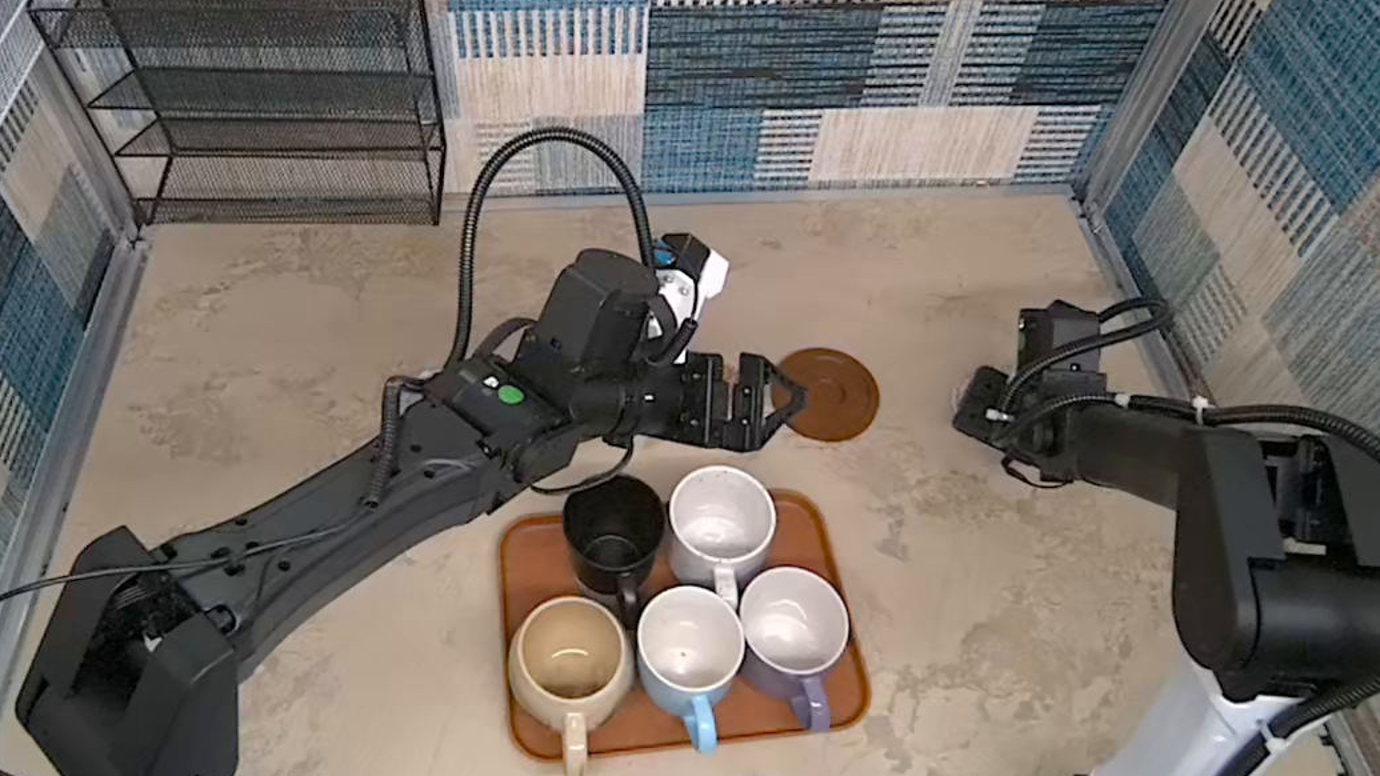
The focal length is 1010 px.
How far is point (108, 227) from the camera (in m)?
1.238
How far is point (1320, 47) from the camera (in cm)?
88.7
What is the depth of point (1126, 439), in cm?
66.7
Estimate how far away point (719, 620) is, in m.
0.799
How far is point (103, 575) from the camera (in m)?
0.456
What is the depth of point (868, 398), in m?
1.036
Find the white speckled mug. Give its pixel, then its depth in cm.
(723, 518), 92.8 cm
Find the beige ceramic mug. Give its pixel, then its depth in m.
(572, 658), 0.866 m
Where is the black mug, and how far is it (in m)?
(614, 523), 0.896 m
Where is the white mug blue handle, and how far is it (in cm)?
(691, 638), 83.3 cm
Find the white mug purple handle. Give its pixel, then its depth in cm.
(795, 622), 86.6 cm
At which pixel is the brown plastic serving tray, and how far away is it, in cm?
(635, 628), 78.9 cm
